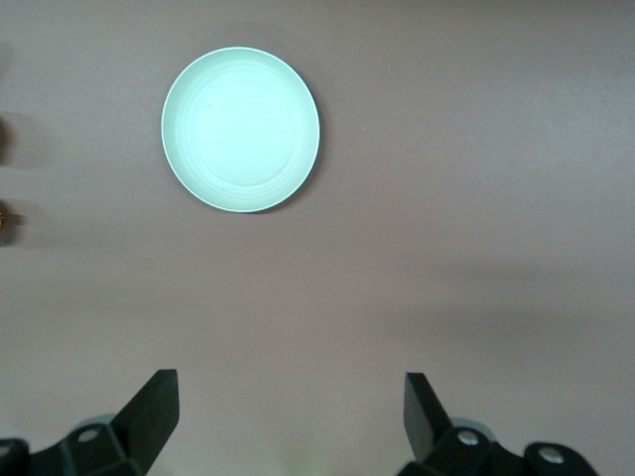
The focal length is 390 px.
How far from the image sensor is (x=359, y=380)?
2.059 ft

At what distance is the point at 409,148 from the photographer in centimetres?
55.7

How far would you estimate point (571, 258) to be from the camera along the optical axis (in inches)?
22.52

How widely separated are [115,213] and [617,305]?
790 millimetres

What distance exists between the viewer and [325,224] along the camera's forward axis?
23.00 inches

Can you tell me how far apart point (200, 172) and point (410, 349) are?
0.427m

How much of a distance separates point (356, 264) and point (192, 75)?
362mm

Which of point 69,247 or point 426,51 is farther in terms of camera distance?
point 69,247

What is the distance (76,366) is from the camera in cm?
65.3

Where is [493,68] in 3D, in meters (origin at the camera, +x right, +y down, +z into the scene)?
(0.242, -0.238, 0.531)

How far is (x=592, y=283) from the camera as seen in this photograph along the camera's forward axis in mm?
577

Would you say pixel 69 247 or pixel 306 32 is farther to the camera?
pixel 69 247

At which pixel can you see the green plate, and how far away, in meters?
(240, 130), 0.563 meters

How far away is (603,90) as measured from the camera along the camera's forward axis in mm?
528

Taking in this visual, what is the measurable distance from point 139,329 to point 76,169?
27.4 centimetres

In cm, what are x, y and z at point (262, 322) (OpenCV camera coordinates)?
(-9.3, 13.4, 61.9)

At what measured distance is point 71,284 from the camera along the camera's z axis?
0.626 m

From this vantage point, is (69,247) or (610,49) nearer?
(610,49)
